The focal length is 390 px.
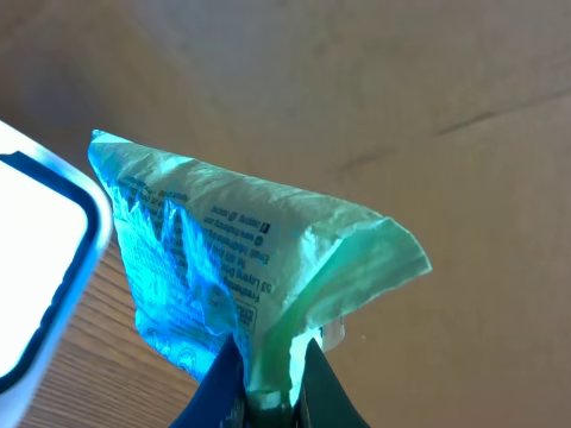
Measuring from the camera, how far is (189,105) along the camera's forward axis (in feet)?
0.688

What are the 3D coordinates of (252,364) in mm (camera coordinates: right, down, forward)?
(-6, 27, 70)

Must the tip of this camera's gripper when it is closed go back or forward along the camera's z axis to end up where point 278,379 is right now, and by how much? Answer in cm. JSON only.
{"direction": "back", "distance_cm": 2.5}

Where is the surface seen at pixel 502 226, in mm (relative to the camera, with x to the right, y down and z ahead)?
(136, 8, 243)

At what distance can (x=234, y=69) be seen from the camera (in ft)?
0.632

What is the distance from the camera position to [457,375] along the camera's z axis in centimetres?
38.0

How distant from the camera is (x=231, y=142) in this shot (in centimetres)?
22.3

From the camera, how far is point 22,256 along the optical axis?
14.9cm

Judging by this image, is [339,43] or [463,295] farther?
[463,295]

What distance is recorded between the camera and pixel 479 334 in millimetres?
330

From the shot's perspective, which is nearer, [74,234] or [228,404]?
[228,404]

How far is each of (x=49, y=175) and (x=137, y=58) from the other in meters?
0.076

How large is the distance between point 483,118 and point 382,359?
26.4 cm

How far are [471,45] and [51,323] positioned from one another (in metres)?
0.216

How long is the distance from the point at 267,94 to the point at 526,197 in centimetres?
16.1

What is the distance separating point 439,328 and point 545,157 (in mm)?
179

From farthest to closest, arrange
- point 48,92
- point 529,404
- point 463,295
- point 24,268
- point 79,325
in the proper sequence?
point 529,404 → point 463,295 → point 79,325 → point 48,92 → point 24,268

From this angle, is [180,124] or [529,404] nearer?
[180,124]

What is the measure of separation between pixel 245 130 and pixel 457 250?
6.41 inches

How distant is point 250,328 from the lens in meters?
0.072

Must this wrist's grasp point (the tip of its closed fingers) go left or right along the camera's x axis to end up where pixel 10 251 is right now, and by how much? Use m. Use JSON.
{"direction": "left", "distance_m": 0.104}

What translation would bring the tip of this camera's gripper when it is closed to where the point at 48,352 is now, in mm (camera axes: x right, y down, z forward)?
(-96, 23, 62)

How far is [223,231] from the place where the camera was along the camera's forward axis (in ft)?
0.267

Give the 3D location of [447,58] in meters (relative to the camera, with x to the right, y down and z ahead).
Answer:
(0.074, -0.071, 0.176)

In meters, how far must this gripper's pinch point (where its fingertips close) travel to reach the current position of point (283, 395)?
0.024

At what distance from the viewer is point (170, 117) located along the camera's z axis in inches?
8.49

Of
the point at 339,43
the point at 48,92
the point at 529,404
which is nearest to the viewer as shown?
the point at 339,43
